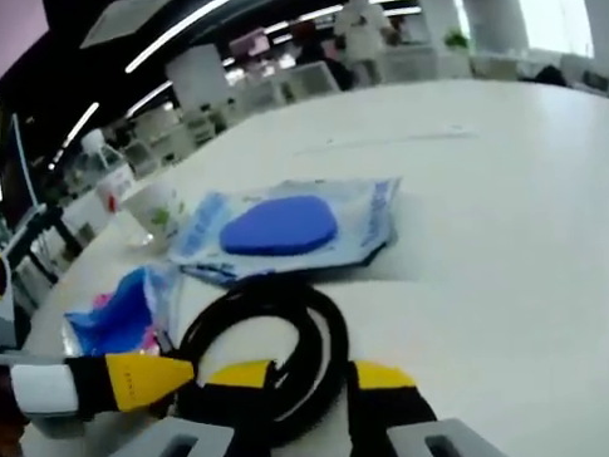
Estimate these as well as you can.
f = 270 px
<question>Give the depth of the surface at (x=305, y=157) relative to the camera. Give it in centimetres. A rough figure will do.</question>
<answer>About 39 centimetres</answer>
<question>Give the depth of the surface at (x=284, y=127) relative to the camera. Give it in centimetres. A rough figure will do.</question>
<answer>About 62 centimetres</answer>
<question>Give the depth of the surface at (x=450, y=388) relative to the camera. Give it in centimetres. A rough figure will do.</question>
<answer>About 9 centimetres</answer>
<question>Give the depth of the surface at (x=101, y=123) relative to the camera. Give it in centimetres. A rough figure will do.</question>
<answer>About 396 centimetres</answer>
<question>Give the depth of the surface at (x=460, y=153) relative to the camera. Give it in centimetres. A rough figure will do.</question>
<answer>About 26 centimetres</answer>
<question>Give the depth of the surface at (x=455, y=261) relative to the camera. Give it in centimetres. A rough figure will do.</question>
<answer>About 15 centimetres</answer>
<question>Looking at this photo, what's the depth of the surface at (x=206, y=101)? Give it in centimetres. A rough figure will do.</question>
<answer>About 460 centimetres</answer>
